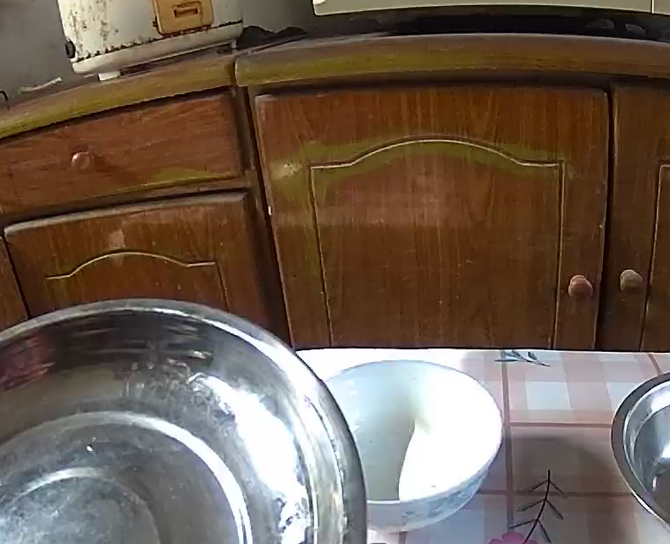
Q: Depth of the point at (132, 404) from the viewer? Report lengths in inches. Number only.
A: 7.8
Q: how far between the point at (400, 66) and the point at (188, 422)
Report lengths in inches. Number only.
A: 19.8
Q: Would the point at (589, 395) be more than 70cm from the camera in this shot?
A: no
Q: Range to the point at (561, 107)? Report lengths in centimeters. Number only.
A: 59.5
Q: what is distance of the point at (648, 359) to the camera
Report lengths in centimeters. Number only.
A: 49.1
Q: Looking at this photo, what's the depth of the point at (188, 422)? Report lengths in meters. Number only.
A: 0.189
